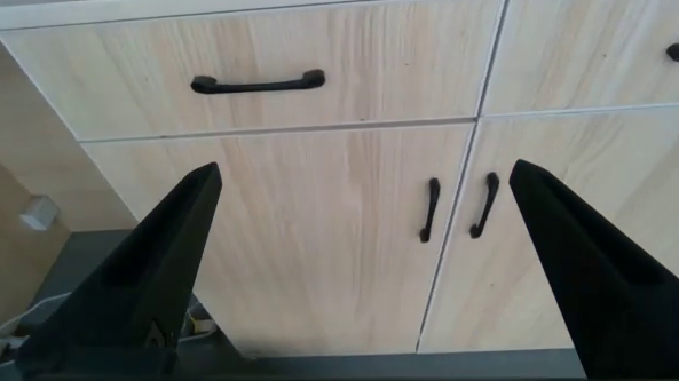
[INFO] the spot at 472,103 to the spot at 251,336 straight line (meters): 0.868
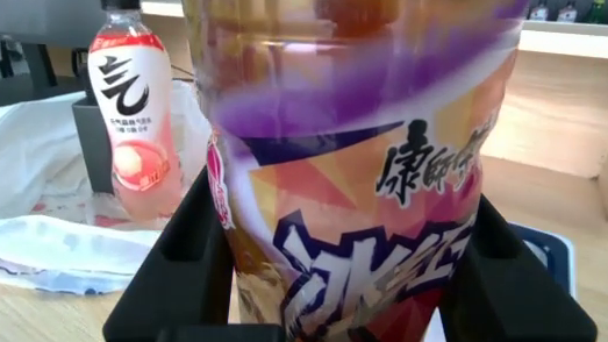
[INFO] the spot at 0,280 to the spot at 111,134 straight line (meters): 0.141
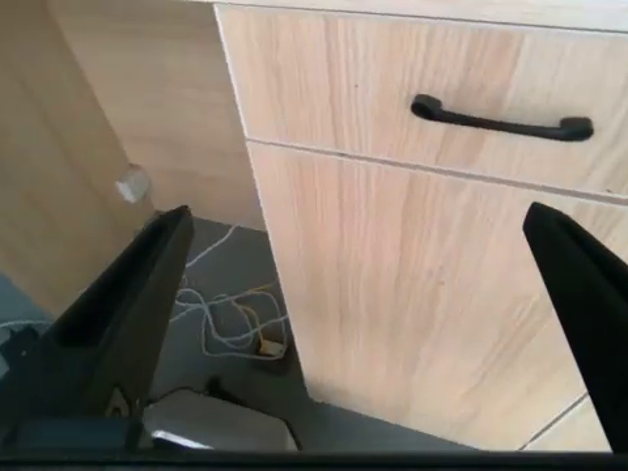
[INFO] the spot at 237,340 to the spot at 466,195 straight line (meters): 0.909
